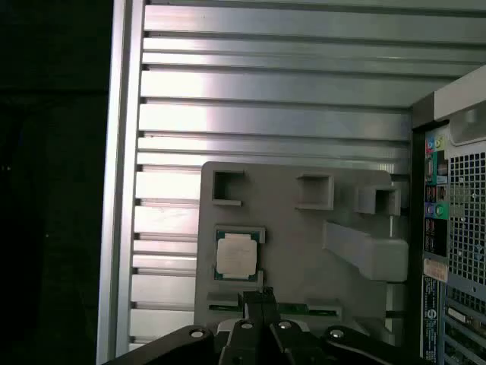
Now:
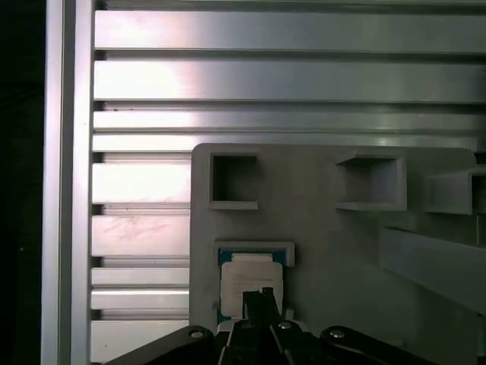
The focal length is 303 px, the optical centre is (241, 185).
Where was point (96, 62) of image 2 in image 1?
[140, 105]
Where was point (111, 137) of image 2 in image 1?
[149, 154]
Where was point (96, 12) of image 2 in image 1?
[142, 72]
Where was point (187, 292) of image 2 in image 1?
[195, 258]
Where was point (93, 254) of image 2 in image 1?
[134, 231]
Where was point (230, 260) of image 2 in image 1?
[223, 237]
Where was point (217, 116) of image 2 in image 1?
[219, 143]
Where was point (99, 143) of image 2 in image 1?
[141, 158]
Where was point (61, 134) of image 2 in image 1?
[116, 152]
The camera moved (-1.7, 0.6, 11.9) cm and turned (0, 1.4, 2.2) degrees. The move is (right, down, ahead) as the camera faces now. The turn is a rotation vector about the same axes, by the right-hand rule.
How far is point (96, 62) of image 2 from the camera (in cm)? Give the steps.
In image 1: (140, 105)
Lens distortion: small
Corrected for the turn = (140, 105) rotated by (0, -1.4, -2.2) degrees = (129, 108)
Shift in y = 108 - 62 = 46 px
Pixels from centre = 108 - 185 = -77 px
Depth = (focal length · move down - pixels from centre · move ahead) / shift = (303 · 0.6 - (-77) · 11.9) / 46 = (181.8 - (-916.3)) / 46 = 1098.1 / 46 = 23.9 cm
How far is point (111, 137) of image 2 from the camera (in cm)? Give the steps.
In image 1: (149, 154)
Lens distortion: small
Corrected for the turn = (149, 154) rotated by (0, -1.4, -2.2) degrees = (140, 157)
Shift in x = 140 - 111 = 29 px
Pixels from centre = 140 - 241 = -101 px
Depth = (focal length · move right - pixels from centre · move ahead) / shift = (303 · (-1.7) - (-101) · 11.9) / 29 = (-515.1 - (-1201.9)) / 29 = 686.8 / 29 = 23.7 cm
